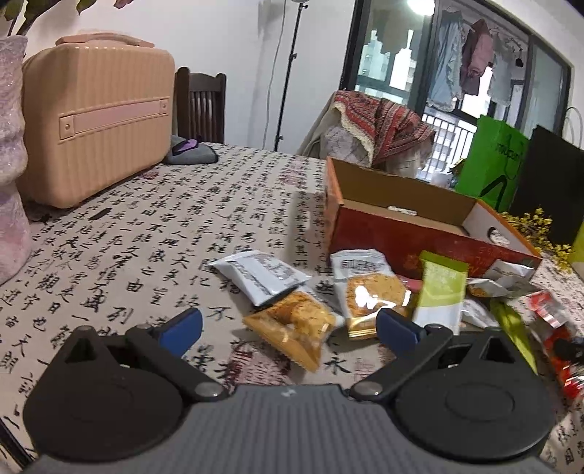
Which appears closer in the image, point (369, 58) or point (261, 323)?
point (261, 323)

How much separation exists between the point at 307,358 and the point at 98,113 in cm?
39.2

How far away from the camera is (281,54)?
1466mm

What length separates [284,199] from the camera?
43.5cm

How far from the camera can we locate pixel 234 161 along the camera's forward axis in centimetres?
58.3

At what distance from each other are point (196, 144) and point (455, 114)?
150.71 inches

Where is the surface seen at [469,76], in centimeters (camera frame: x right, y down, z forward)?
(210.8, -195.2, 223.2)

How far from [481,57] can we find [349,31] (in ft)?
4.984

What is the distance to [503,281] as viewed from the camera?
24.3 centimetres

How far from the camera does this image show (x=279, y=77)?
5.080ft

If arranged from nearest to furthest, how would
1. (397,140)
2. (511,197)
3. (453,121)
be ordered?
(511,197)
(397,140)
(453,121)

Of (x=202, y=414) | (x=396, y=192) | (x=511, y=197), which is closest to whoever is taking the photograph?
(x=202, y=414)

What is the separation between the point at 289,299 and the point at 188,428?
0.161 metres

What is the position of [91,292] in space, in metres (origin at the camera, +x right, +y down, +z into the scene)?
(-0.175, 0.044, 0.192)

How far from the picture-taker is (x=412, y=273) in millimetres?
290

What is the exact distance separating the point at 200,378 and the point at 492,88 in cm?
341.5

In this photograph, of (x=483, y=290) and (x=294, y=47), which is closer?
(x=483, y=290)

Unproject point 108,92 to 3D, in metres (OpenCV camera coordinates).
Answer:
(-0.256, -0.213, 0.278)

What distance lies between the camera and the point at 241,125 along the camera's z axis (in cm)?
159.5

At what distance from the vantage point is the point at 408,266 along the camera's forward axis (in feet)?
0.936

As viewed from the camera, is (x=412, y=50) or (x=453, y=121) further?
(x=453, y=121)

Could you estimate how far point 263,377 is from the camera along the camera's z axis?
6.56 inches

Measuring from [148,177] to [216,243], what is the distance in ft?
0.825
